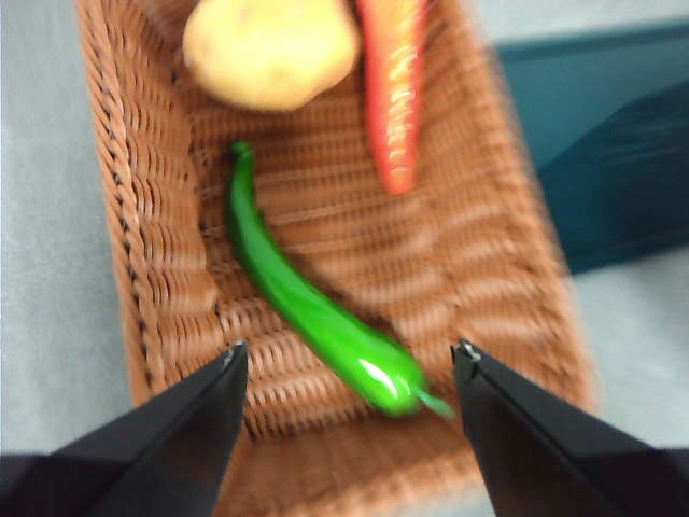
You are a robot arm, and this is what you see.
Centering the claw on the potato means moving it 45 mm left and 82 mm up.
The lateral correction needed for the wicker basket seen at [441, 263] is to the right.
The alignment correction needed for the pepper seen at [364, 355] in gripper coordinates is 6 mm right and 53 mm down.
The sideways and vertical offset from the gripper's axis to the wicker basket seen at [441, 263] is 52 mm right and 30 mm down.
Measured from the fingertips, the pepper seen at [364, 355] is 101 mm away.
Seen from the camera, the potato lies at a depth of 244 mm.
